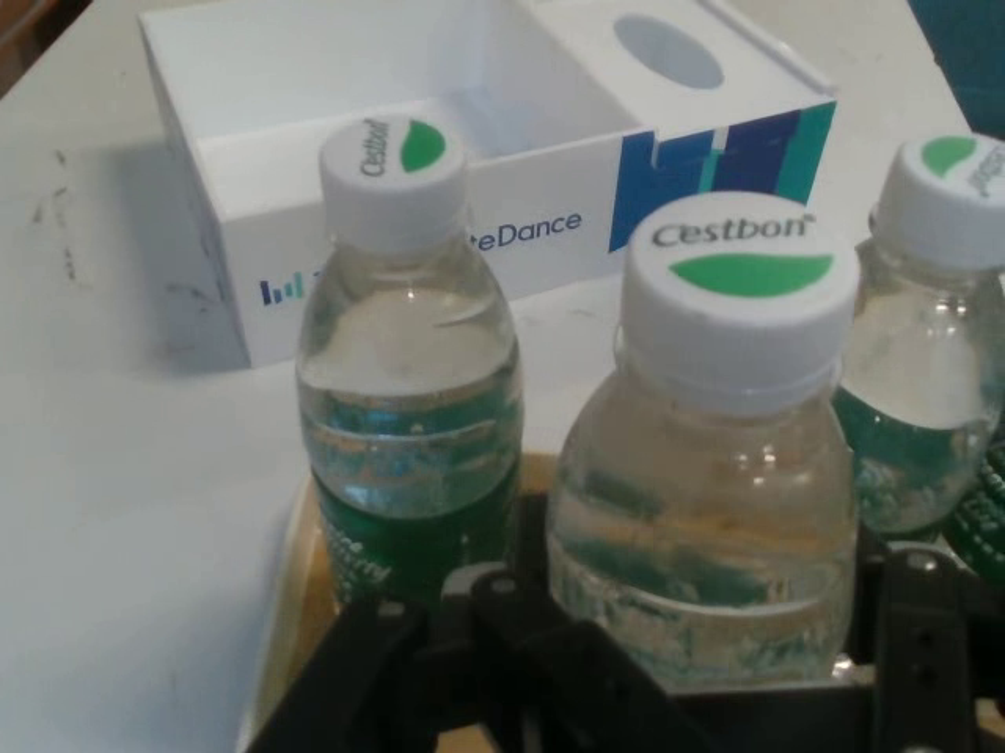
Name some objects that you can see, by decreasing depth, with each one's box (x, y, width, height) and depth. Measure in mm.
- white cardboard box: [141, 0, 693, 364], 492 mm
- wooden tray: [236, 453, 320, 300], 334 mm

